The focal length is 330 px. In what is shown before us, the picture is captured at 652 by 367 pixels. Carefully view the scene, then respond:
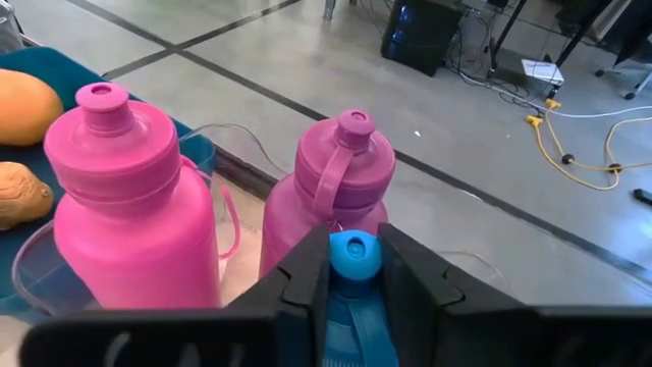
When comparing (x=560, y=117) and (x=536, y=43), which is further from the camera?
(x=536, y=43)

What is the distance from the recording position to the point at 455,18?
7.332 feet

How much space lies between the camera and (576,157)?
2.120 meters

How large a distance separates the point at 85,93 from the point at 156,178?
40mm

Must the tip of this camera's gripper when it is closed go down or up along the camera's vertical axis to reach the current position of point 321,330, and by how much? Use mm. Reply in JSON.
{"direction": "down", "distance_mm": 18}

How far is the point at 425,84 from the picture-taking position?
2405mm

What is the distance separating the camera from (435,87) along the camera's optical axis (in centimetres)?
241.0

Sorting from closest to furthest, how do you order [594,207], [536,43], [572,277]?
[572,277] < [594,207] < [536,43]

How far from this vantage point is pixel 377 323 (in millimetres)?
93

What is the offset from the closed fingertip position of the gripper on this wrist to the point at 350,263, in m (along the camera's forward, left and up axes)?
(-0.016, 0.003, -0.005)

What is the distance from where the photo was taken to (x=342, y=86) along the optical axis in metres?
2.169

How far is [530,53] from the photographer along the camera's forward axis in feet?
9.955

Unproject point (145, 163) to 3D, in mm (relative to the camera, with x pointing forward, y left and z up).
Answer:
(133, 72, 7)

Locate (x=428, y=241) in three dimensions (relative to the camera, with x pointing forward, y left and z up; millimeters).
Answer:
(1436, -451, -259)

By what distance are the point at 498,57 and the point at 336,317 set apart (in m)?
3.228

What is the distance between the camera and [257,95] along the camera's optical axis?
6.315ft

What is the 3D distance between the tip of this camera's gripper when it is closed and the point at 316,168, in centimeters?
4.5

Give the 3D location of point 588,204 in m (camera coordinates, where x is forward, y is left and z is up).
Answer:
(1.820, -1.464, -0.128)

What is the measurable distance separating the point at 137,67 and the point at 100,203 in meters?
2.100

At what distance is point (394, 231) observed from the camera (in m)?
0.099

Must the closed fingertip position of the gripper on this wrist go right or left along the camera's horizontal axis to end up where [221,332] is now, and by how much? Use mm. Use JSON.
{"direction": "left", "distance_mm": 21}

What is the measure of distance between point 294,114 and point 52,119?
1.572 metres

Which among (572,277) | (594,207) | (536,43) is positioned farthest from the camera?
(536,43)

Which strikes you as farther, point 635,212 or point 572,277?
point 635,212

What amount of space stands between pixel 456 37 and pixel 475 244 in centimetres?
181.5

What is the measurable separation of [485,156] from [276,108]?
1246 millimetres
